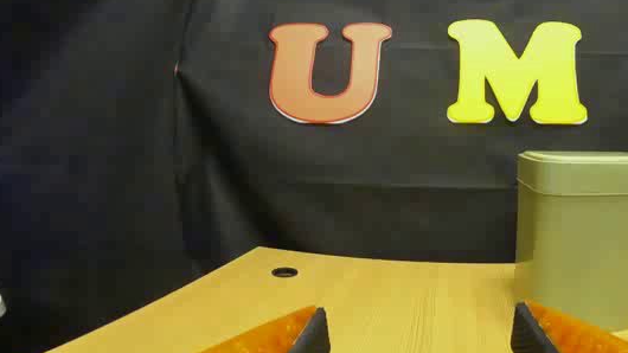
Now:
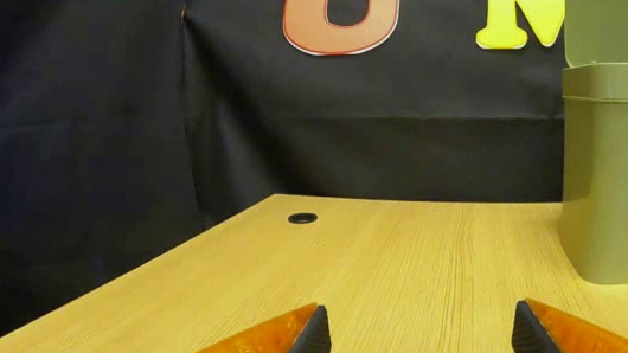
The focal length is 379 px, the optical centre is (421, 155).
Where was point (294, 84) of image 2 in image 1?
[278, 149]
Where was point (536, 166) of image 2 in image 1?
[497, 230]
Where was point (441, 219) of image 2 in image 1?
[409, 278]
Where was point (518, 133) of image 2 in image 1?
[481, 201]
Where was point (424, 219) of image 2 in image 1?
[394, 278]
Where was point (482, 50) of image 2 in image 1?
[452, 124]
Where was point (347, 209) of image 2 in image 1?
[325, 265]
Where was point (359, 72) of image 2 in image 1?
[339, 141]
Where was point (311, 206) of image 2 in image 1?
[292, 261]
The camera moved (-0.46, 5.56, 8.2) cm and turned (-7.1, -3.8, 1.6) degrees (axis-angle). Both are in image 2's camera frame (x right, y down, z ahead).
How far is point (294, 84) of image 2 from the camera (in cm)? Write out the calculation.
Same point in image 1: (278, 149)
Lens distortion: too large to triangulate
Estimated depth: about 78.1 cm
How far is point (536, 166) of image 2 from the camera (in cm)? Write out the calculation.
Same point in image 1: (497, 230)
Lens distortion: too large to triangulate
Estimated depth: about 76.6 cm
